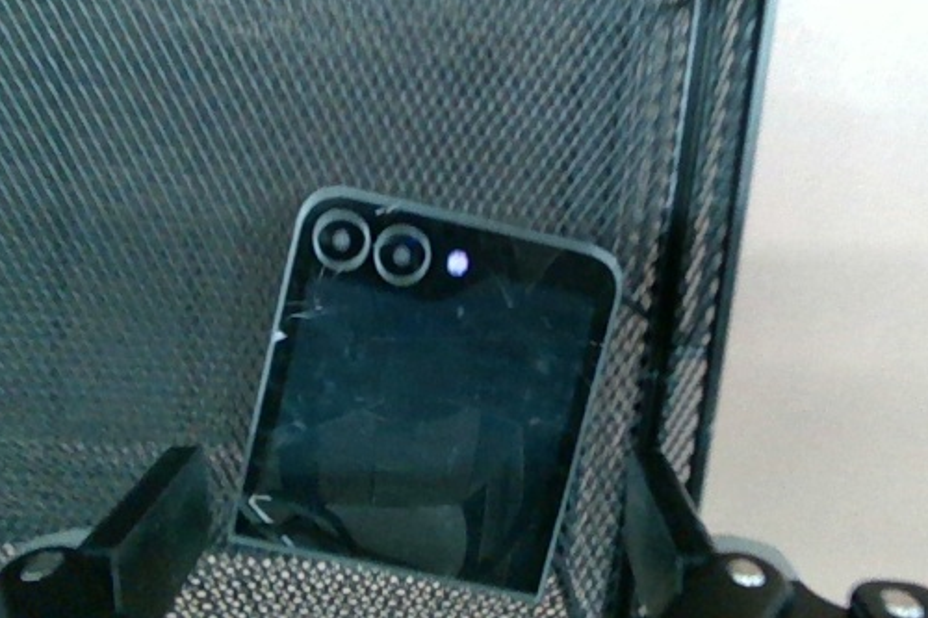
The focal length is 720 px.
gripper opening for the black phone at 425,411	7.0 cm
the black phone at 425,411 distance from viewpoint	15.7 cm
